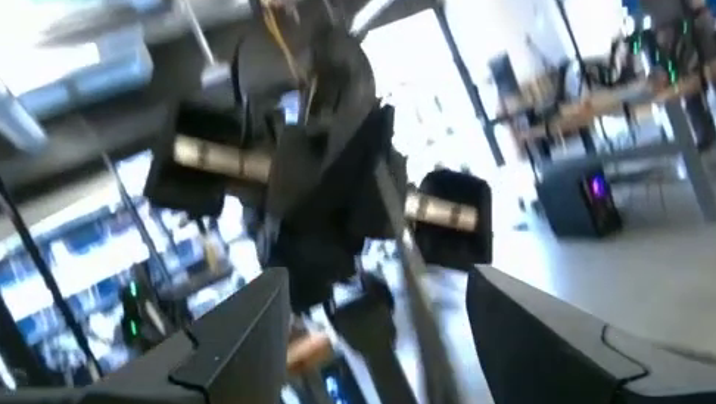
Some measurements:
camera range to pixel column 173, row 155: 0.23 m
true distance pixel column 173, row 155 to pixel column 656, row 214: 3.84 m
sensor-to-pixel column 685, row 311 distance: 2.24 m
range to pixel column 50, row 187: 3.83 m
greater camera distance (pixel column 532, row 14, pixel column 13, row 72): pixel column 532, row 14
